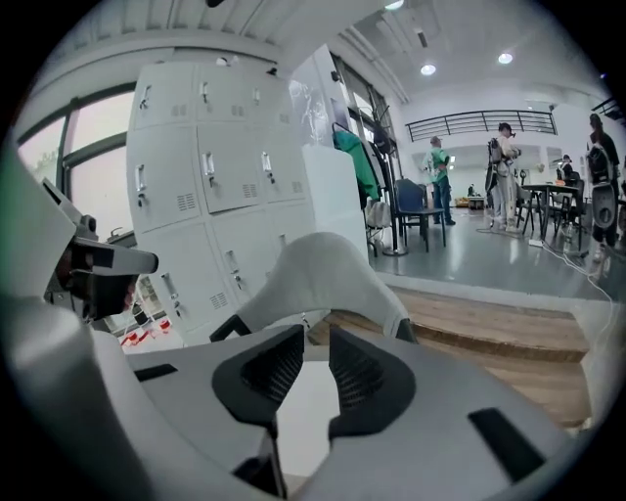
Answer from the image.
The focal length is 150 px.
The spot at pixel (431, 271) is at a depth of 102.7 centimetres.
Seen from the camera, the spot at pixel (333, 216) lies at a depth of 99.7 centimetres.
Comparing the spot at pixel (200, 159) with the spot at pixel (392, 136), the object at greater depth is the spot at pixel (392, 136).
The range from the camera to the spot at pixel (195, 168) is 47.6 centimetres.
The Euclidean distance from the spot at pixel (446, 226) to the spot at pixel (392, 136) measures 394.8 centimetres.
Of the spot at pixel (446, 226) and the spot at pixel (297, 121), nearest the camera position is the spot at pixel (297, 121).
